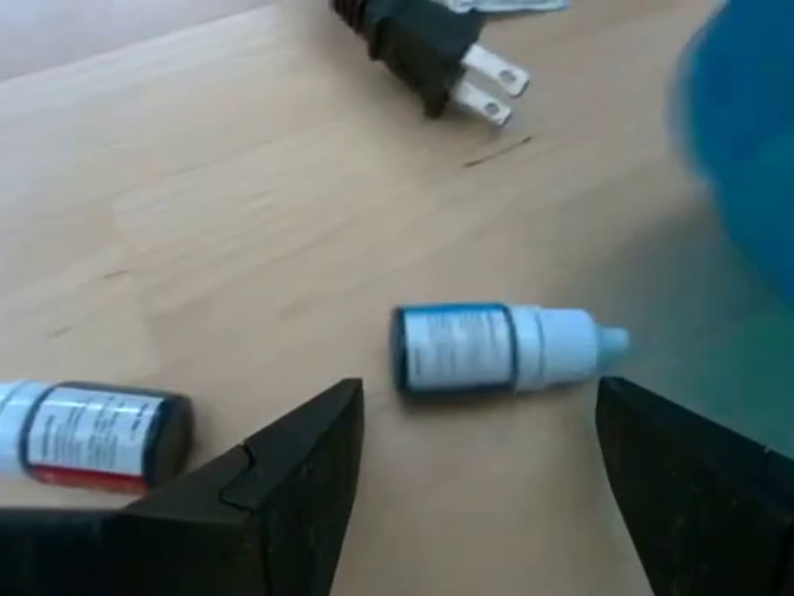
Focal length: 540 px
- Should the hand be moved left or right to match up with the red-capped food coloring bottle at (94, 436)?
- The side of the gripper that the red-capped food coloring bottle at (94, 436) is on is the left.
